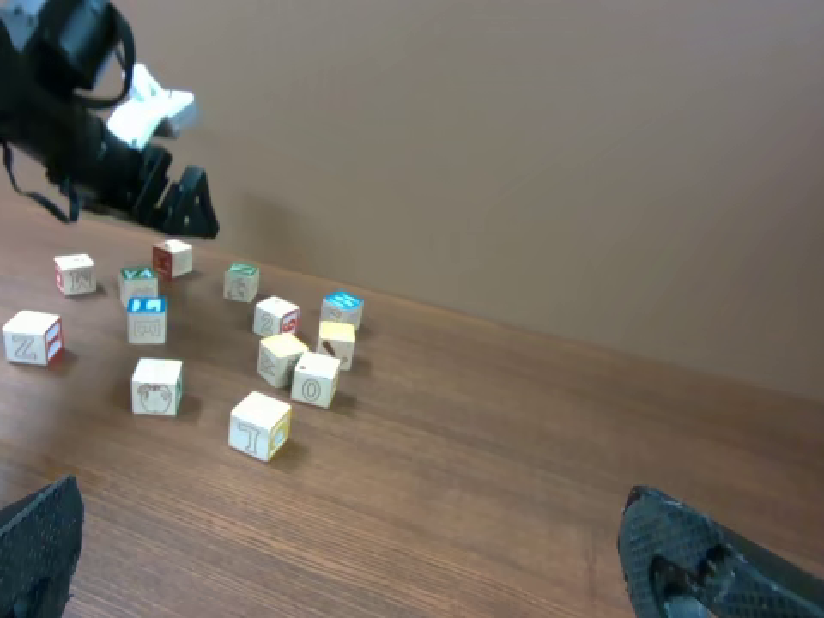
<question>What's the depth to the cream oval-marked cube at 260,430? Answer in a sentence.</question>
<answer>Seen from the camera, the cream oval-marked cube at 260,430 lies at a depth of 0.356 m.</answer>
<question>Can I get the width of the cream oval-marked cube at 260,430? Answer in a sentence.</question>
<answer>From the image, the width of the cream oval-marked cube at 260,430 is estimated at 0.040 m.</answer>
